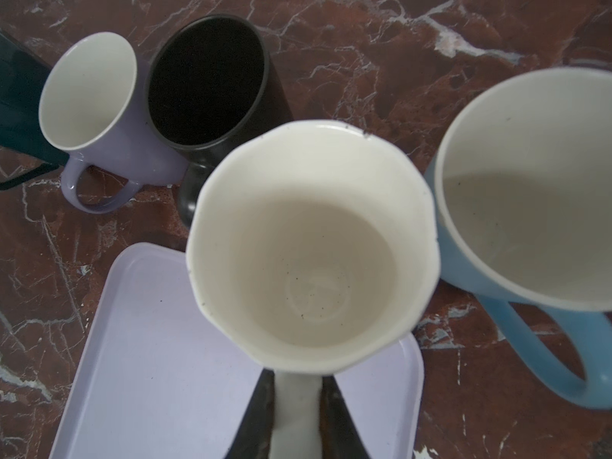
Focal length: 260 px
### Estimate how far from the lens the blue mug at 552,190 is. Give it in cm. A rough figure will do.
14 centimeters

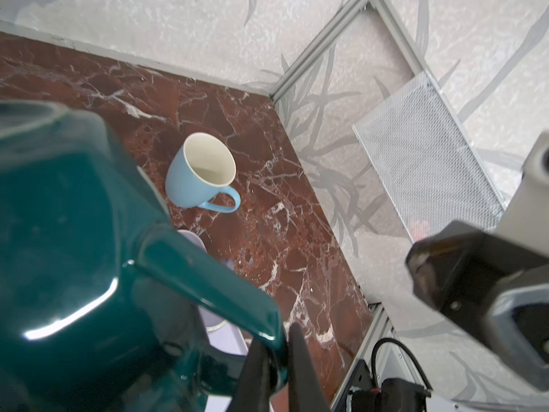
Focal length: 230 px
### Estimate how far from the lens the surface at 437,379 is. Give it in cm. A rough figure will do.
66 centimeters

